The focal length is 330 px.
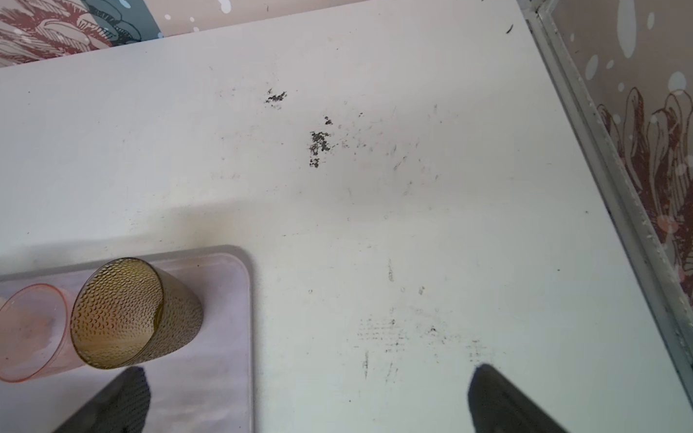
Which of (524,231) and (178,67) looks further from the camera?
(178,67)

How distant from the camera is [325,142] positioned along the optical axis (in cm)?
39.3

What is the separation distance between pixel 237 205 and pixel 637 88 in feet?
1.477

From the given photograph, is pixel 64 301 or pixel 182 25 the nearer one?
pixel 64 301

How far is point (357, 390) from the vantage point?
31.0 centimetres

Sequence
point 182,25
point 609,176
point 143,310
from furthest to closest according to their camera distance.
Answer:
point 182,25
point 609,176
point 143,310

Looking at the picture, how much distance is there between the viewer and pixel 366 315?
331 mm

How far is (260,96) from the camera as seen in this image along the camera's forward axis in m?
0.419

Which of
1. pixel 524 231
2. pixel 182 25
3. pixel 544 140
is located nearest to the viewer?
pixel 524 231

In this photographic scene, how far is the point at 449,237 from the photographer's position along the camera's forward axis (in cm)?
35.2

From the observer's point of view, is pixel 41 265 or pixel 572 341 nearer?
pixel 572 341

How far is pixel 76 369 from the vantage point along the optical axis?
31.8 centimetres

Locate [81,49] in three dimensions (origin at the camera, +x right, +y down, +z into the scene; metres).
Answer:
(-0.434, -0.256, 0.474)

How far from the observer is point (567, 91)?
0.452 metres

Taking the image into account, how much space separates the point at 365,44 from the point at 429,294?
312mm

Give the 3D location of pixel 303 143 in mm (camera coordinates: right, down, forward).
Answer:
(-54, -85, 393)

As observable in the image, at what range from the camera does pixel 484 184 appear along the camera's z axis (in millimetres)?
370

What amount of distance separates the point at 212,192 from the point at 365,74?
0.239 metres

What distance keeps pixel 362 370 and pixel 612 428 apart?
200 millimetres

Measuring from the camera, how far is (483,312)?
1.082ft

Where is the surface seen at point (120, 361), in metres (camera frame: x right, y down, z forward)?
(-0.173, 0.103, 0.240)

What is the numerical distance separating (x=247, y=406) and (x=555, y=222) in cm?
34.1

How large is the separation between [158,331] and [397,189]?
26.1 centimetres
